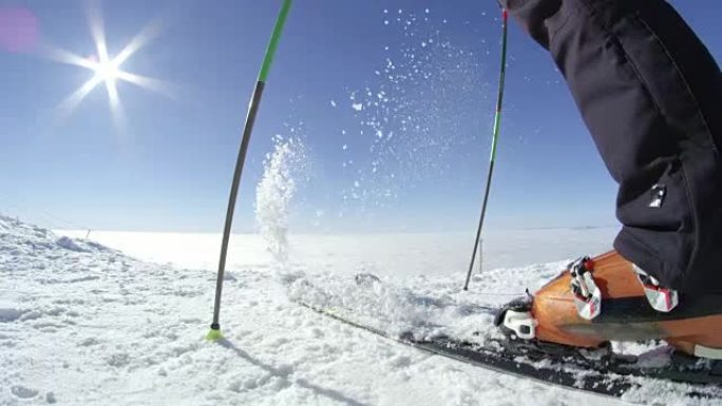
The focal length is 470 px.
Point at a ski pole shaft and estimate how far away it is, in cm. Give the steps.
Position in the image: (493, 140)
Opposite edges: (468, 288), (506, 10)
Apparent size = sqrt((506 - 468)^2 + (288 - 10)^2) = 281 px
Physical size: about 92.8 cm
Depth = focal length * physical size / apparent size = 470 * 92.8 / 281 = 155.2 cm
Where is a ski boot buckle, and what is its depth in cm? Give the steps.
Position in the image: (585, 288)
Opposite edges: (580, 258), (591, 319)
Apparent size = sqrt((591 - 580)^2 + (319 - 258)^2) = 62 px
Physical size: about 8.2 cm
Depth = focal length * physical size / apparent size = 470 * 8.2 / 62 = 62.2 cm
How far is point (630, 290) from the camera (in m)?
0.599
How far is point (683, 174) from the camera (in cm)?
50.1
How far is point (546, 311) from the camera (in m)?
0.658
